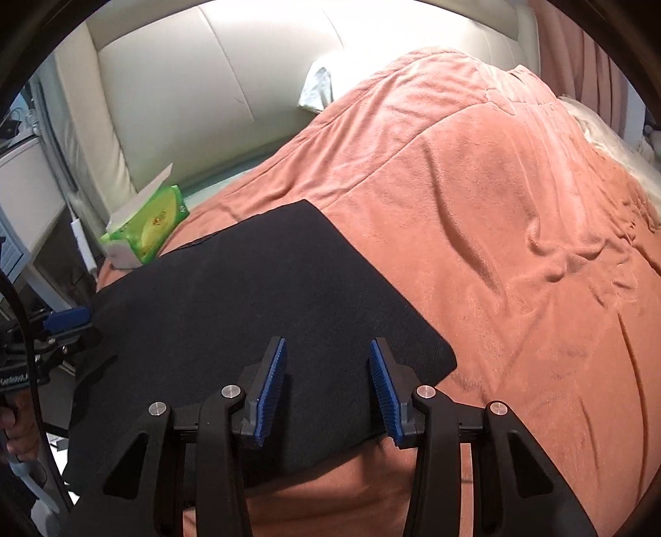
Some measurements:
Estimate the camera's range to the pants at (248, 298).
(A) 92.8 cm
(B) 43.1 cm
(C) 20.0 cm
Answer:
(C) 20.0 cm
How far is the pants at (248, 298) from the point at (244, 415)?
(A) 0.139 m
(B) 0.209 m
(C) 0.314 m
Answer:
(A) 0.139 m
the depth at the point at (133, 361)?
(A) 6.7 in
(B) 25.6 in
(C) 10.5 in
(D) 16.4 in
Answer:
(A) 6.7 in
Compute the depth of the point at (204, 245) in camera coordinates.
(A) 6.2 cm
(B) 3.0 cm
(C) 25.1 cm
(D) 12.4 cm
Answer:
(C) 25.1 cm
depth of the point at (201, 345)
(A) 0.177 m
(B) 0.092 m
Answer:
(A) 0.177 m
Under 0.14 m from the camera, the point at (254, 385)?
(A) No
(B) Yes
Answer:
(B) Yes
